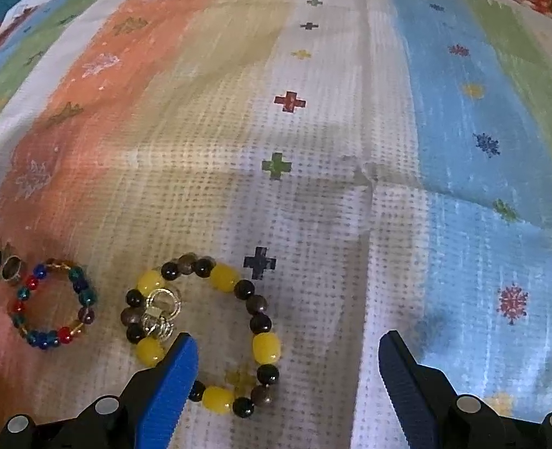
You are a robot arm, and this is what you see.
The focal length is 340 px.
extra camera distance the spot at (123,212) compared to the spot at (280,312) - 3.3 centimeters
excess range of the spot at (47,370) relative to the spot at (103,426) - 8.0 centimeters
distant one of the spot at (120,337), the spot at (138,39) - the spot at (138,39)
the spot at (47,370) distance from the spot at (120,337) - 5.5 centimeters
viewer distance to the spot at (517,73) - 24.8 centimeters
